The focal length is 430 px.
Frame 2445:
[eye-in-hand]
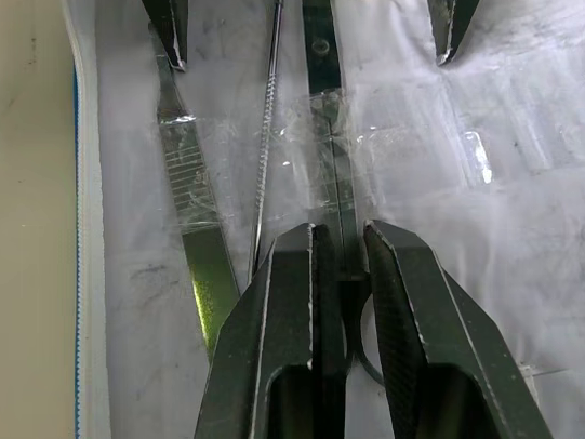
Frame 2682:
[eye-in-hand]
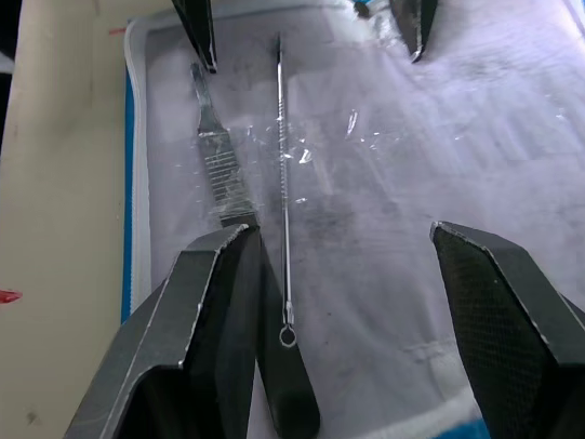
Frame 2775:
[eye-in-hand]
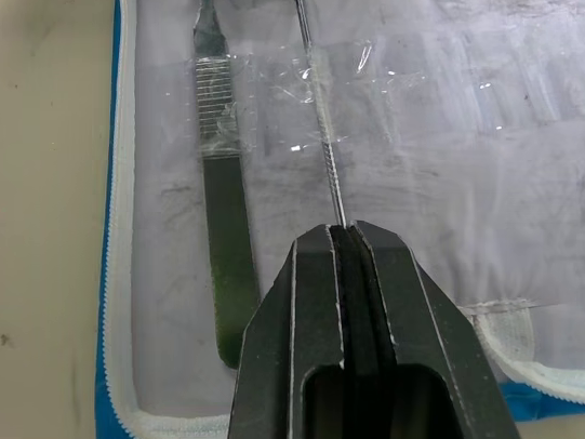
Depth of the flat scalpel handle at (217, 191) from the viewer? approximately 0.115 m
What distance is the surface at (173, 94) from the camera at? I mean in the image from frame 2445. approximately 0.122 m
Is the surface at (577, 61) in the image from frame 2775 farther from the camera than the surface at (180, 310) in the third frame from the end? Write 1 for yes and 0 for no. 1
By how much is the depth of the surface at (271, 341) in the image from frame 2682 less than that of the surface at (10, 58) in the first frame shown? 0.029 m
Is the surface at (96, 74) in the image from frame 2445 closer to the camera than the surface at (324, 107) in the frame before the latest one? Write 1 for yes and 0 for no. 1
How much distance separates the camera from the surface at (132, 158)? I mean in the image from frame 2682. approximately 0.141 m
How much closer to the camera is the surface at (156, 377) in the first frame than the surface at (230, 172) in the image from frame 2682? 0.030 m
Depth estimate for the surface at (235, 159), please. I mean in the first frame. approximately 0.116 m
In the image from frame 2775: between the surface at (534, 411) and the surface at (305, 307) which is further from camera the surface at (534, 411)
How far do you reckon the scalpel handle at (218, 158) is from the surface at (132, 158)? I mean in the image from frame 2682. approximately 0.029 m
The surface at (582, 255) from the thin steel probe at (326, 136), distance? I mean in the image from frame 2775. approximately 0.075 m
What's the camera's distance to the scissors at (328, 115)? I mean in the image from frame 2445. approximately 0.119 m
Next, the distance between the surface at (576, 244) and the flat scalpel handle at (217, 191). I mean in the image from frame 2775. approximately 0.097 m
